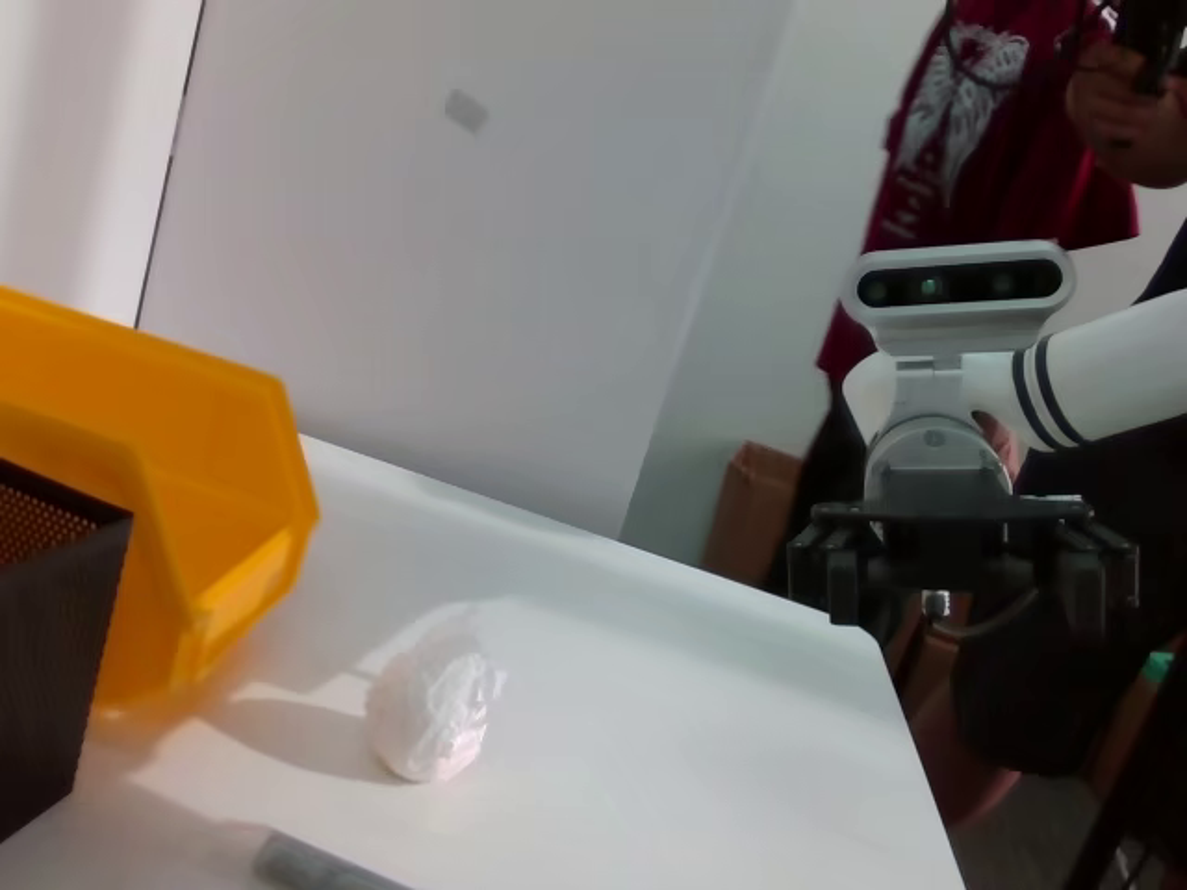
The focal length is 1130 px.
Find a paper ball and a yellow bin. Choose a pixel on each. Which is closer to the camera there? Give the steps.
Paper ball: pixel (433, 709), depth: about 47.6 cm
Yellow bin: pixel (178, 495), depth: about 53.7 cm
Depths: 47.6 < 53.7
Answer: paper ball
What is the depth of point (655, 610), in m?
0.73
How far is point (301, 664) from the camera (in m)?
0.53
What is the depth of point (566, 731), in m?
0.55
